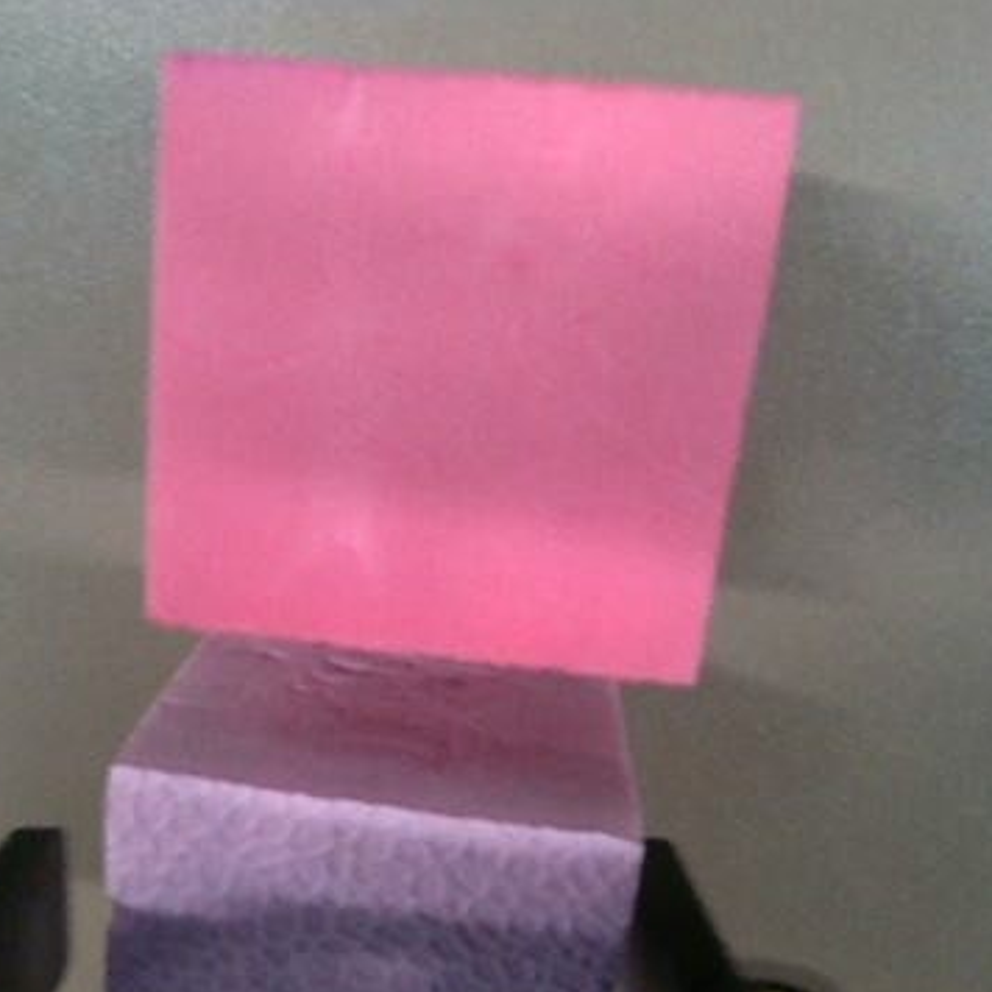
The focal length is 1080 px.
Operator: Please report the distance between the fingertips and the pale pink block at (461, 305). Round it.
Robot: approx 0.10 m
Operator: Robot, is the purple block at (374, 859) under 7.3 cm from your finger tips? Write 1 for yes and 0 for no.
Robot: 1
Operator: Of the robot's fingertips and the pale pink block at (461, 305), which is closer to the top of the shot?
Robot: the pale pink block at (461, 305)
